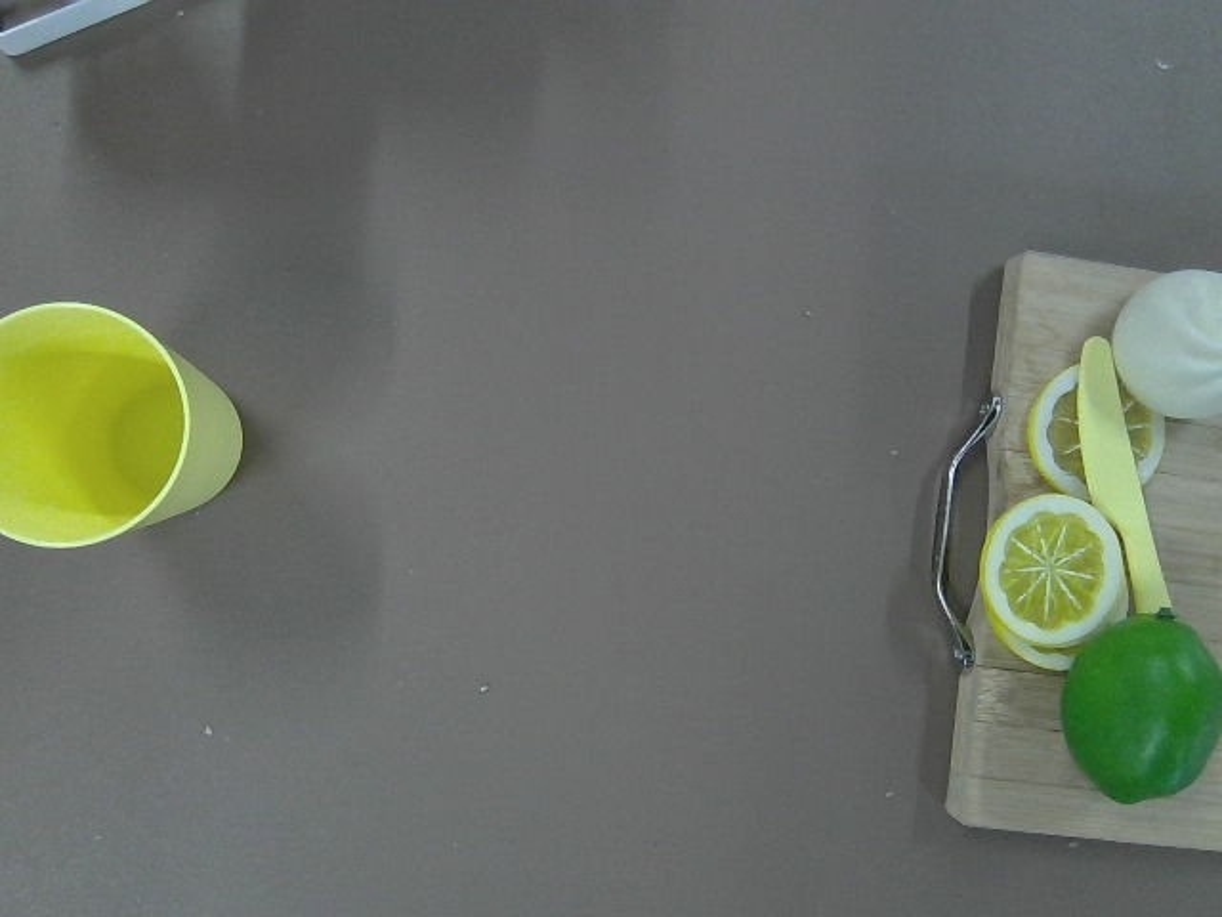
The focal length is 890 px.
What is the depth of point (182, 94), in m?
0.36
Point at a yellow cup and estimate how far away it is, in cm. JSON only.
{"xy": [121, 438], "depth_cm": 34.5}
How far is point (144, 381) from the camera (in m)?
0.34
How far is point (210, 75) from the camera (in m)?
0.36
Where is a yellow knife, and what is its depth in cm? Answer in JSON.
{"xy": [1114, 486], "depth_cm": 35.7}
